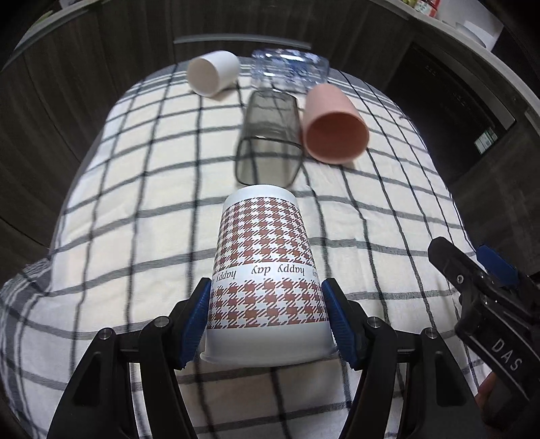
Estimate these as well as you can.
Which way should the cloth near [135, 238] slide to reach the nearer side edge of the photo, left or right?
left

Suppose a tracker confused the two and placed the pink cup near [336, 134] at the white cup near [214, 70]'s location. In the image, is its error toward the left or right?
left

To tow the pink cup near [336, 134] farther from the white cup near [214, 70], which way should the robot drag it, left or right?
right

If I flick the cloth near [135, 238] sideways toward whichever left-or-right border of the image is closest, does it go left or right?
left

